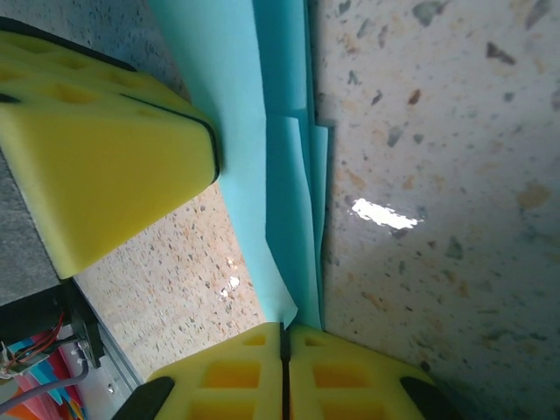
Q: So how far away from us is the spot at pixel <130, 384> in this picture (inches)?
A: 11 inches
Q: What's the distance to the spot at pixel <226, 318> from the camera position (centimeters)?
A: 12 centimeters
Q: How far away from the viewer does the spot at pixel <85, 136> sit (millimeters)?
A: 60 millimeters
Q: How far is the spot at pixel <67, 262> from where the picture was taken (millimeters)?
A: 67 millimeters
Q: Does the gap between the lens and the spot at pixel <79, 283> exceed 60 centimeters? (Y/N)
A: N
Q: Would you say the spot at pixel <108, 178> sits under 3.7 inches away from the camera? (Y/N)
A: Y
